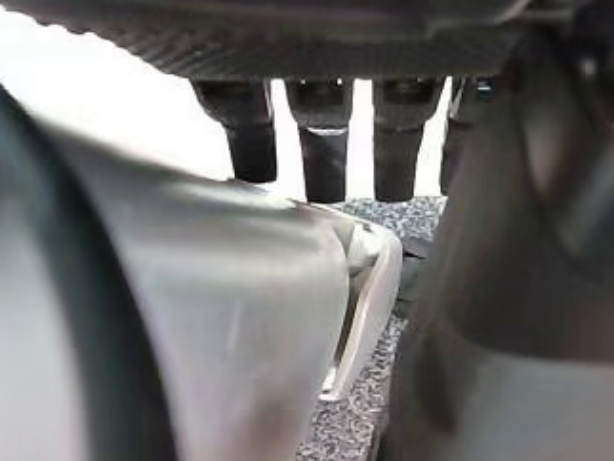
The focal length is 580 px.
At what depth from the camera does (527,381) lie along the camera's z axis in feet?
0.214

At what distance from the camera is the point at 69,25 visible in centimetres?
7.1

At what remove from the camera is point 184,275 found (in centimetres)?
7.5

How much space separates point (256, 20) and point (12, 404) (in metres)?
0.045

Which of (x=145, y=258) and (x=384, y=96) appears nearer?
(x=145, y=258)

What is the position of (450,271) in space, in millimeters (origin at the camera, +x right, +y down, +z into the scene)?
(19, 6, 75)

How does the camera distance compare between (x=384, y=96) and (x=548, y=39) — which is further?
(x=384, y=96)

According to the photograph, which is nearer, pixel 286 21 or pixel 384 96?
pixel 286 21

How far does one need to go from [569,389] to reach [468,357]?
0.012 meters

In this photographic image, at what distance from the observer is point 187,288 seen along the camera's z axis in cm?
7.5

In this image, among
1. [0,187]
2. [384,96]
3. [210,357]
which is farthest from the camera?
[384,96]

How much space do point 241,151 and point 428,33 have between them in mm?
98

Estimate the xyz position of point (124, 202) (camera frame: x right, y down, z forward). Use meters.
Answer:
(-0.021, -0.003, 0.069)

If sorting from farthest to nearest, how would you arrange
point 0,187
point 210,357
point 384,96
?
point 384,96 → point 210,357 → point 0,187

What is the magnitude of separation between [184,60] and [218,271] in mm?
31

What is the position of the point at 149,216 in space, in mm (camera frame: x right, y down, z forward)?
(-19, -2, 72)

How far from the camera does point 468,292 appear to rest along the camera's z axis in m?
0.071

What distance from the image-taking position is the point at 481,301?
6.8 cm

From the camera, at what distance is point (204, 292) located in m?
0.078

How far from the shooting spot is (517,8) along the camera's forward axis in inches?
2.28

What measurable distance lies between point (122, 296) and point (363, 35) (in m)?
0.040

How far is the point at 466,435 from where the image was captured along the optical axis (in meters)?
0.073
